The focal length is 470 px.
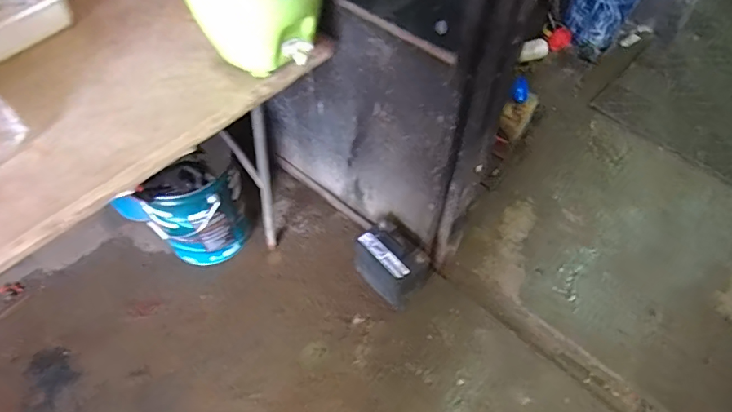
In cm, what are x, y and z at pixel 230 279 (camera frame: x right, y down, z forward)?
(-44.6, 24.2, 156.2)

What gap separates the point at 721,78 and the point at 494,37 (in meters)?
1.843

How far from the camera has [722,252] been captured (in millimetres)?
1600

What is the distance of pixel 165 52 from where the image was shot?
1.066 metres

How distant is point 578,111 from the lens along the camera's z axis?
2033mm

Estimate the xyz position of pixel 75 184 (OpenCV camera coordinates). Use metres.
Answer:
(-0.514, -0.038, 0.836)

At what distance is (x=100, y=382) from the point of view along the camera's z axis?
1.377 metres

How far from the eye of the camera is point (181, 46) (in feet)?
3.525

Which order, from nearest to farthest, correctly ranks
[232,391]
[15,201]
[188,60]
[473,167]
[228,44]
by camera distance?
[15,201], [228,44], [188,60], [473,167], [232,391]

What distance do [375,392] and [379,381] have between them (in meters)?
0.034

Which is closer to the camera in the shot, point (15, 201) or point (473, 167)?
point (15, 201)

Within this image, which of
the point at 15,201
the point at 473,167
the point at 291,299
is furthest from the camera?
the point at 291,299

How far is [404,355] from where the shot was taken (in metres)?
1.413

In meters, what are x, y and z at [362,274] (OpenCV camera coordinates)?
(-0.010, 0.219, 1.517)

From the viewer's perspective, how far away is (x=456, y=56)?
906mm

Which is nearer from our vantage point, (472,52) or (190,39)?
(472,52)

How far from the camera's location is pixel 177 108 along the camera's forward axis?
3.159 ft

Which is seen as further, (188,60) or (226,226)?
(226,226)

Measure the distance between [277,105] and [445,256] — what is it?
2.303 ft

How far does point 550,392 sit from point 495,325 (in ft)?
0.777

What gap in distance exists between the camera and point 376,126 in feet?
4.054

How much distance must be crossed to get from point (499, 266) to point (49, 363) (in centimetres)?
141.6

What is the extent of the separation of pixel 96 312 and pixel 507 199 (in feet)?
4.832
